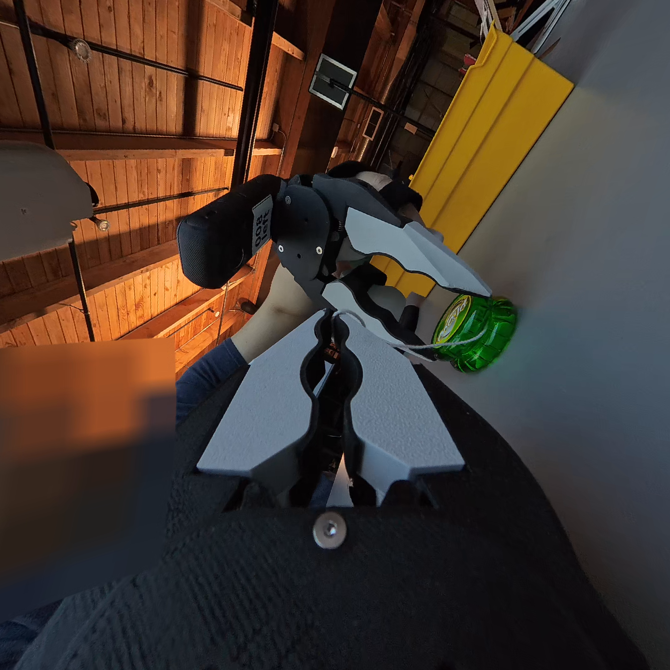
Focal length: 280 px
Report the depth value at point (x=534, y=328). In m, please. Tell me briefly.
Around 0.15 m.
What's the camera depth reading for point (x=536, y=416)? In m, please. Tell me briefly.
Close to 0.12 m.
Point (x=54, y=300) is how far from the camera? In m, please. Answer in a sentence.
It's about 2.52 m away.
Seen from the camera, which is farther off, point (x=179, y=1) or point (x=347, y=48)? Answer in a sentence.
Point (x=347, y=48) is further away.
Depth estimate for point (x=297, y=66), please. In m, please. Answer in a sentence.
The camera is 4.18 m from point (x=297, y=66).
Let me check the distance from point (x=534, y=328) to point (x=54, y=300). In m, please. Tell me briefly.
approx 3.54 m
